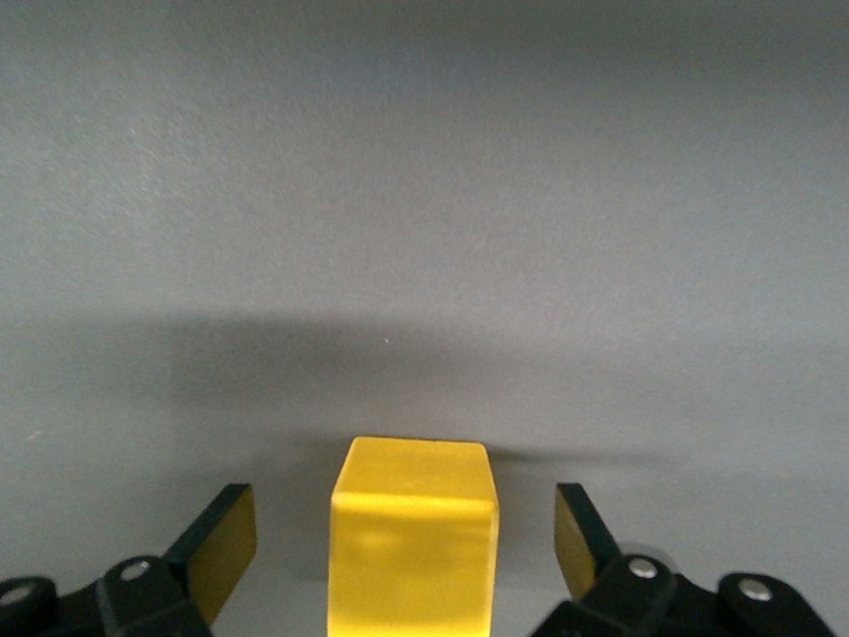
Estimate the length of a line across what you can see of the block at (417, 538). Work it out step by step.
Actual size ~ 4.8 cm
Edge pixels: (329, 535), (497, 541)
Apparent size = sqrt((497 - 329)**2 + (541 - 535)**2) = 168 px
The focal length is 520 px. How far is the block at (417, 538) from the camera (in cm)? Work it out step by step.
Distance from the camera = focal length * actual size / apparent size = 520 * 4.8 / 168 = 14.9 cm
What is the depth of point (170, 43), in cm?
17.8
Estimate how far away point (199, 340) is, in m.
0.19
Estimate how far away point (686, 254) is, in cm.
18.9
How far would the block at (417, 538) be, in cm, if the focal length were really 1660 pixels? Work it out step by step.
Distance from the camera = focal length * actual size / apparent size = 1660 * 4.8 / 168 = 47.4 cm
